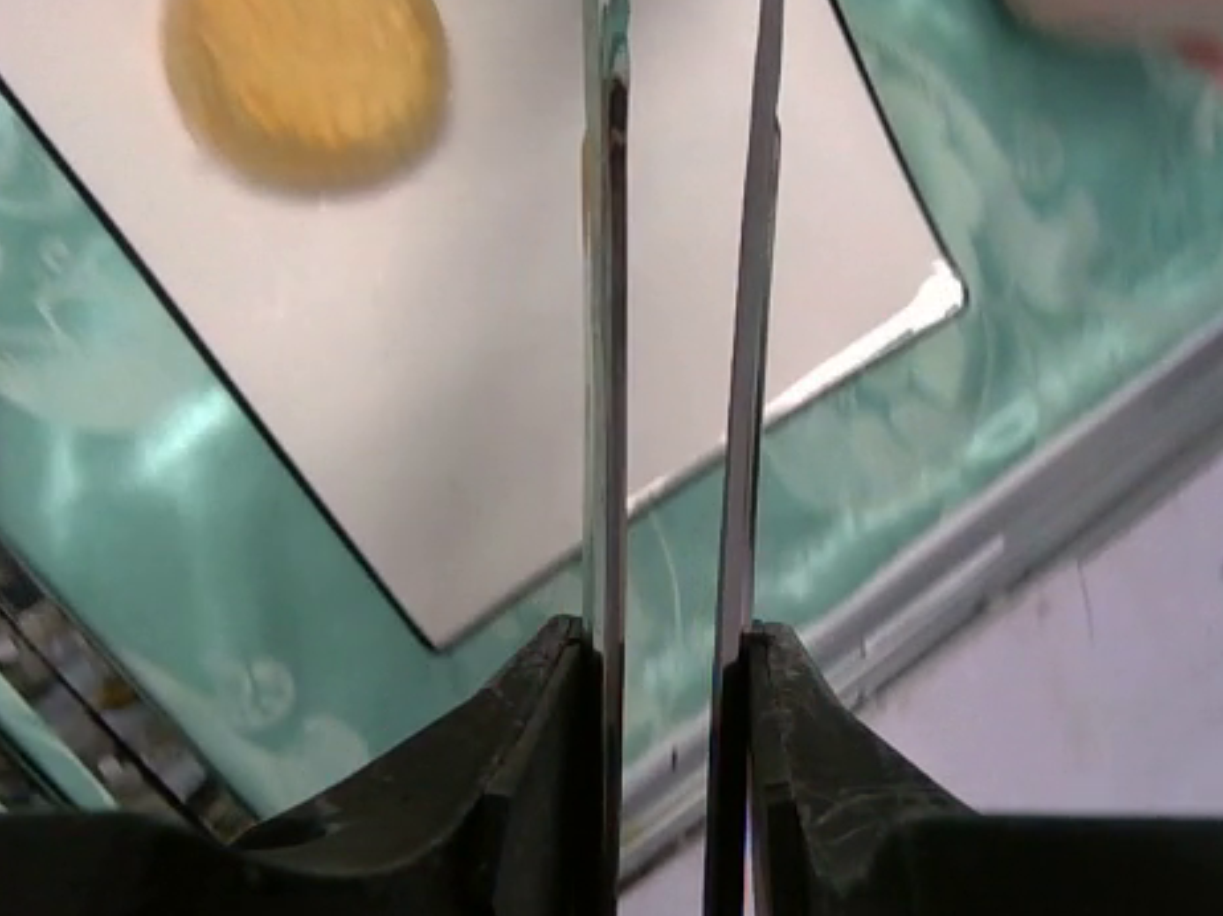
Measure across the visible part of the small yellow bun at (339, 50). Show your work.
Physical span ≈ 6.4 cm
Edges: (165, 50), (446, 50)
Span in the image = 446 − 165 = 281 px
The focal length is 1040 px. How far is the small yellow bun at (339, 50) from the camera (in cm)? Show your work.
Distance = focal length × physical span / span in the image = 1040 × 6.4 / 281 = 23.7 cm
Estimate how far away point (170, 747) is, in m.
0.314
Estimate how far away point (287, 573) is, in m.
0.318
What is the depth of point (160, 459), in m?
0.297
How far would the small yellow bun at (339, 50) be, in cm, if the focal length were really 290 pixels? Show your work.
Distance = focal length × physical span / span in the image = 290 × 6.4 / 281 = 6.6 cm
